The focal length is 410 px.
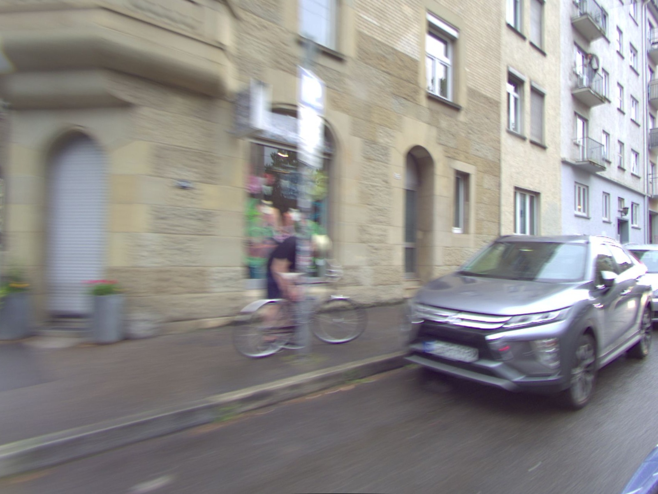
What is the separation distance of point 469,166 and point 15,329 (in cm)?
1006

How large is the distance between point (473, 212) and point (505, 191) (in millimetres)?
1906

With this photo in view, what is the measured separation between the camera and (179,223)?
6.04 m

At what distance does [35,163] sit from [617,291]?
7.72 meters

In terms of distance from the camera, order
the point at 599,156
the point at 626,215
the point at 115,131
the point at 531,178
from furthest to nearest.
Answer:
the point at 626,215 > the point at 599,156 > the point at 531,178 > the point at 115,131

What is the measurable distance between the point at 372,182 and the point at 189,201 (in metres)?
3.87

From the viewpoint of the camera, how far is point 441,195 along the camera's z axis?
10.1 metres

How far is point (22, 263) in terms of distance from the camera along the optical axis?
587cm

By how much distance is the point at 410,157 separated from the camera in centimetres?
1018

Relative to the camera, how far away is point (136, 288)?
5.66 m

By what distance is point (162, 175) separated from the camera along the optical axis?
5.91m

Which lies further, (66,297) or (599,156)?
(599,156)

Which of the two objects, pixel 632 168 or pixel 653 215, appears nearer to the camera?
pixel 632 168

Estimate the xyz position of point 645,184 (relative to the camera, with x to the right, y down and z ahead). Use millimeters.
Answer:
(17374, -3297, 21808)

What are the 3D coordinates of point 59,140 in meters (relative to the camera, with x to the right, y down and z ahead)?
(-3.90, -1.49, 6.04)

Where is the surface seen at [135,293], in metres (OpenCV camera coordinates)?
(-2.62, 0.60, 5.65)

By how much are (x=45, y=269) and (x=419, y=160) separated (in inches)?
316

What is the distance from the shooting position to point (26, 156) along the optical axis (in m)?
5.91

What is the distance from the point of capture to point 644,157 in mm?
21801

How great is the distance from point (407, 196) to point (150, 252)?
6.46 metres

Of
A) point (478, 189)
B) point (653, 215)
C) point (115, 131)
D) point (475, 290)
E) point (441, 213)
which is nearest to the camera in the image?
point (475, 290)

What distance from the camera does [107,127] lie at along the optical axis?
18.8ft
